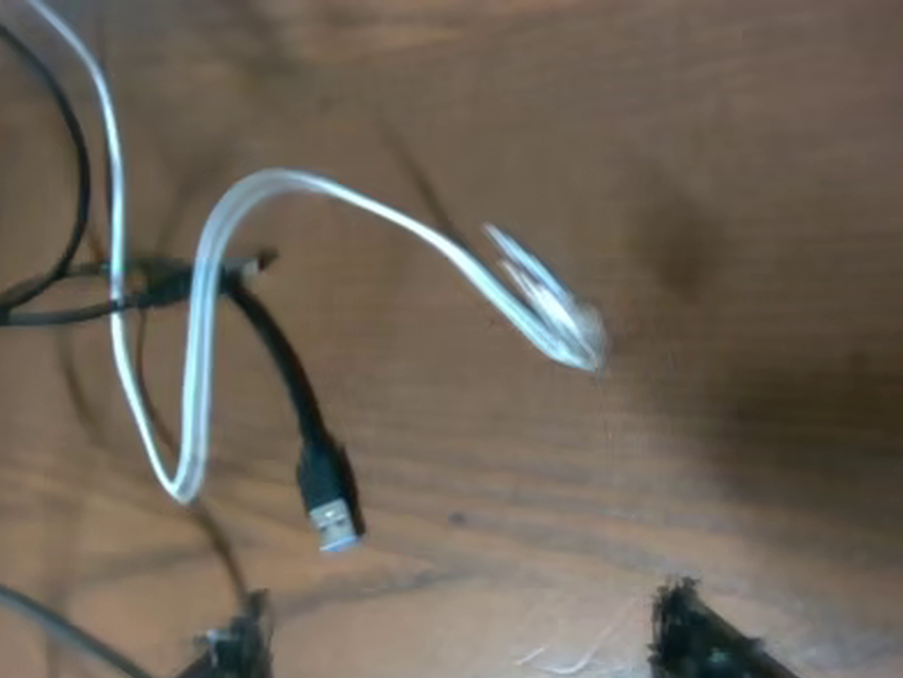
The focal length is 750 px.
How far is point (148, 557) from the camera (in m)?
0.273
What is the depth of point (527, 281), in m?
0.226
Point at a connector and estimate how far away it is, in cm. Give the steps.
Pixel: (327, 481)
Edge pixels: (317, 442), (343, 547)
Apparent span = sqrt((343 - 317)^2 + (547 - 442)^2) = 108 px
Real span ≈ 3.5 cm
Distance = focal length * real span / apparent span = 750 * 3.5 / 108 = 24.3 cm
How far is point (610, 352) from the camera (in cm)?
21.0
